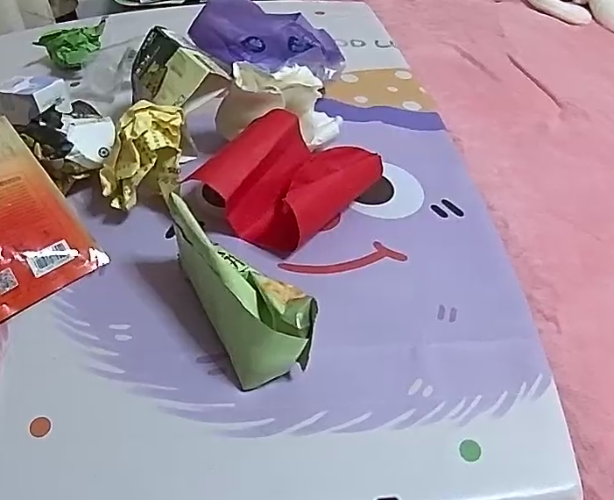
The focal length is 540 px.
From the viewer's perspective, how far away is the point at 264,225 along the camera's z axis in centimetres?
35.9

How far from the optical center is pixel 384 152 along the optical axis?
44.4 centimetres

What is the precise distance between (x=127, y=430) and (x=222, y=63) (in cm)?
39.1

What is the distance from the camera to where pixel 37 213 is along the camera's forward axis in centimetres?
33.2

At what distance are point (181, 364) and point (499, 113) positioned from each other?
70.2cm

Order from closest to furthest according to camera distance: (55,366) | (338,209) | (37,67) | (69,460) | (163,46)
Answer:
1. (69,460)
2. (55,366)
3. (338,209)
4. (163,46)
5. (37,67)

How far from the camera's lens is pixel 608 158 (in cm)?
76.9

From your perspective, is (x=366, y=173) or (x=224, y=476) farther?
(x=366, y=173)

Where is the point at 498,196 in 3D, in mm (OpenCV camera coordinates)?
(245, -75, 656)

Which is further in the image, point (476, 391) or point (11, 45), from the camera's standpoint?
point (11, 45)

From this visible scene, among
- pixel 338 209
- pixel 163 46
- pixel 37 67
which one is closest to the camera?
pixel 338 209

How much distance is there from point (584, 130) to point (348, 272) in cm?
69.1

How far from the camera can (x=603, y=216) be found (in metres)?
0.661

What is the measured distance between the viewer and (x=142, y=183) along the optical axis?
1.314 ft

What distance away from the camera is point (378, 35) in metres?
0.637

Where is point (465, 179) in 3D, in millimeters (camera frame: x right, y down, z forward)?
(131, -61, 430)

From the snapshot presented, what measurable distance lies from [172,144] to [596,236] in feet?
1.784

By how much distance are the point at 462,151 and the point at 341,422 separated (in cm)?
53.3

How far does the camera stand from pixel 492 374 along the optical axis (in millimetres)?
301

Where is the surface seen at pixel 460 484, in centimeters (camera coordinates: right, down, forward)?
(8.4, 11.5, 25.2)

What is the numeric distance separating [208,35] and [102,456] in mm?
426

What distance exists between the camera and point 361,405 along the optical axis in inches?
11.02

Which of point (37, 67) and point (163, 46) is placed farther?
point (37, 67)
